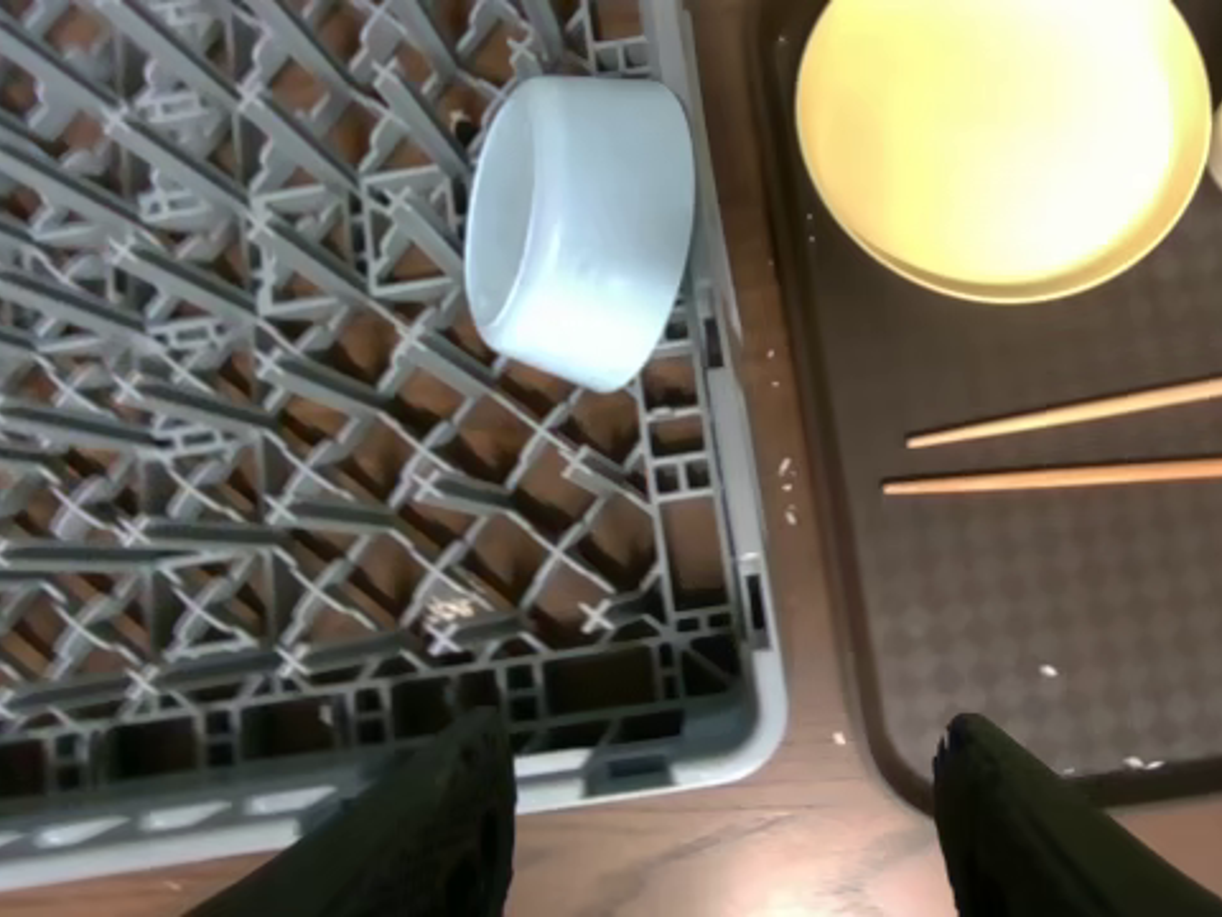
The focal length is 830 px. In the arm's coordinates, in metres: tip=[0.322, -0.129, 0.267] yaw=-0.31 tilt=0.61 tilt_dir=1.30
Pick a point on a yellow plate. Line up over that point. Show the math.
Yellow plate: at (1006, 115)
Spot straight below the gripper: (734, 643)
Gap right in the image ≈ 0.124 m
Gap up in the image ≈ 0.239 m
Image right, in the arm's axes = (cos(yaw), sin(yaw)) = (cos(-0.31), sin(-0.31)) = (0.952, -0.305)
Image up, in the arm's axes = (-sin(yaw), cos(yaw)) = (0.305, 0.952)
Move = gap right × image right + gap up × image up = 0.124 × (0.952, -0.305) + 0.239 × (0.305, 0.952) = (0.191, 0.190) m
Goal = tip + move = (0.322, -0.129) + (0.191, 0.190) = (0.513, 0.061) m
Length of the move = √(0.191² + 0.190²) = 0.269 m
Already lined up (within 0.02 m)? 0.269 ≥ 0.02, so no
